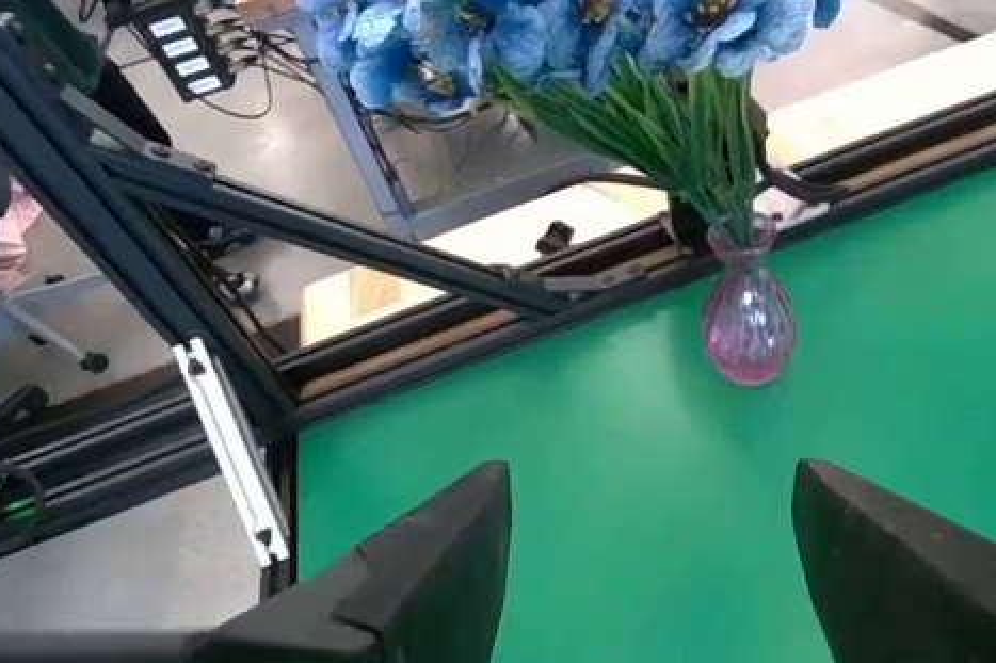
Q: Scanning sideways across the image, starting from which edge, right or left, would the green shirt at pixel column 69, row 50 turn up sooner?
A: left
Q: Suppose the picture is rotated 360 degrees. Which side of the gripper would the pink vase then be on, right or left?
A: right
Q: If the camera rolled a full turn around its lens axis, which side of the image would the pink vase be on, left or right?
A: right
